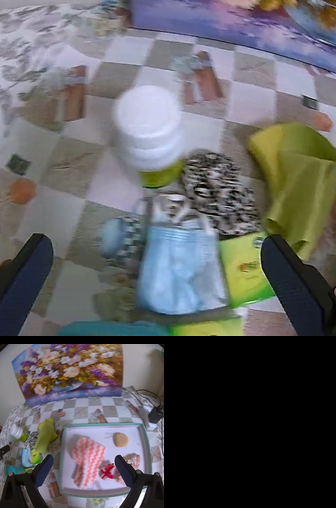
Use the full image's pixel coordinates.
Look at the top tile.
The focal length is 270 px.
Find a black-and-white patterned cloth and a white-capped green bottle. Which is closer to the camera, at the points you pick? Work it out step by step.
Black-and-white patterned cloth: at (218, 194), depth ≈ 23.4 cm
White-capped green bottle: at (148, 133), depth ≈ 18.8 cm
Compare the depths: 18.8 < 23.4
Answer: white-capped green bottle
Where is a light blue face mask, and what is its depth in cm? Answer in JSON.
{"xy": [178, 269], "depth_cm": 22.0}
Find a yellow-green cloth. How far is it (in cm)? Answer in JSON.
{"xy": [301, 181], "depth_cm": 21.8}
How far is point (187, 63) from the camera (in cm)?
35.8
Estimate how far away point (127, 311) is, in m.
0.22
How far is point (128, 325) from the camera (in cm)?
15.5
